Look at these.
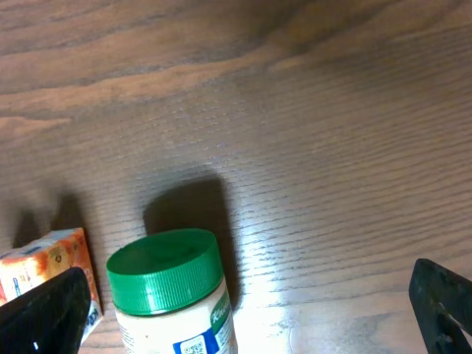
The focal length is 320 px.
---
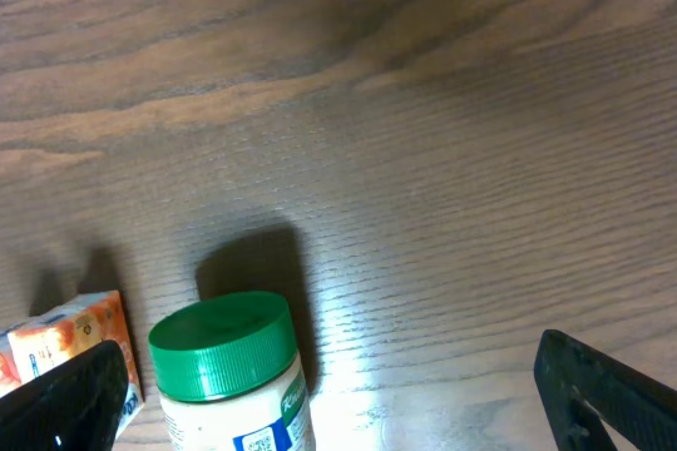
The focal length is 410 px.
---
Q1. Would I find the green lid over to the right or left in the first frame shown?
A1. left

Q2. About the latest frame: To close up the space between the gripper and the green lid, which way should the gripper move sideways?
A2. left

